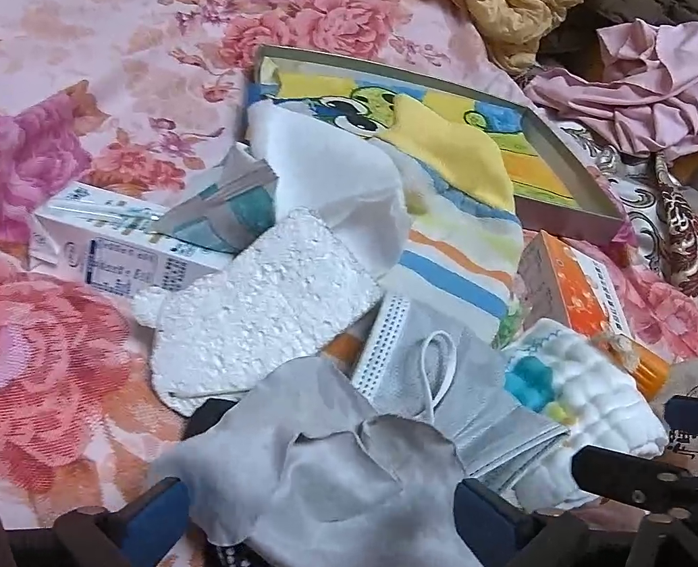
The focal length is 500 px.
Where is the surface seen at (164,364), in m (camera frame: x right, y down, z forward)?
(-0.075, 0.032, 0.195)

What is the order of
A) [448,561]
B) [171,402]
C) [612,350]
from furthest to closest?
1. [612,350]
2. [171,402]
3. [448,561]

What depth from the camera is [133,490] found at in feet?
0.547

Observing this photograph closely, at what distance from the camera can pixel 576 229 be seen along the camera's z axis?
17.71 inches

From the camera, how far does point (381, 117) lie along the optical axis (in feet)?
1.736

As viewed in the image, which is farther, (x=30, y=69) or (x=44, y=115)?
(x=30, y=69)

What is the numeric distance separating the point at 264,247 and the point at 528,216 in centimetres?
29.6

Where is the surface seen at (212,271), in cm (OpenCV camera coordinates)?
(-6.7, -0.7, 24.4)

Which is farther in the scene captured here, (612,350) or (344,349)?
(612,350)

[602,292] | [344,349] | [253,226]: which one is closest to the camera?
[344,349]

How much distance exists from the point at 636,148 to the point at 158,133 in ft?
1.895

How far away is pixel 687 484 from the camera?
0.434ft

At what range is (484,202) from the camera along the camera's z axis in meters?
0.273

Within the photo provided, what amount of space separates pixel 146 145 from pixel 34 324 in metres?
0.194

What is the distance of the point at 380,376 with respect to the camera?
0.634ft

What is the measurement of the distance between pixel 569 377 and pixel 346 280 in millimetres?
134

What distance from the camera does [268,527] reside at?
5.28 inches

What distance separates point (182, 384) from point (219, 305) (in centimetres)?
3.6

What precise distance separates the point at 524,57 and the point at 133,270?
2.584 feet

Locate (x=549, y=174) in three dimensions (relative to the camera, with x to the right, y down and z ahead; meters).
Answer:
(0.235, -0.135, 0.557)

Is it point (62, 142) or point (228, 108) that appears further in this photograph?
point (228, 108)

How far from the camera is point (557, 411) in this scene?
0.236 m

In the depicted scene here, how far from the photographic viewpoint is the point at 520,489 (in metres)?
0.208
